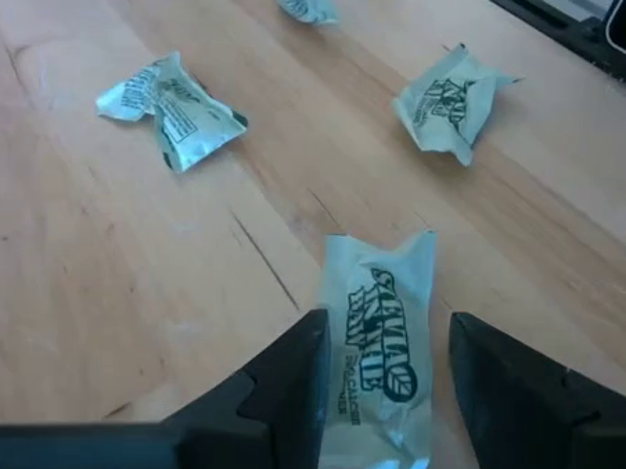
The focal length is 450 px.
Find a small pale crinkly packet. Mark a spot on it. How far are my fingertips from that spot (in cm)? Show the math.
Where the fingertips would meet: at (391, 331), depth ≈ 11.0 cm
Small pale crinkly packet: at (443, 105), depth ≈ 15.2 cm
Forward = object depth − fingertip depth = 15.2 − 11.0 = 4.2 cm
Right of the fingertips ≈ 2.2 cm
Down from the fingertips ≈ -6.9 cm
Total distance = √(forward² + right² + down²) = √(4.2² + 2.2² + (-6.9)²) = 8.4 cm
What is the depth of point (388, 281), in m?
0.112
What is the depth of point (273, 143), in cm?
14.7
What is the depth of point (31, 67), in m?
0.165
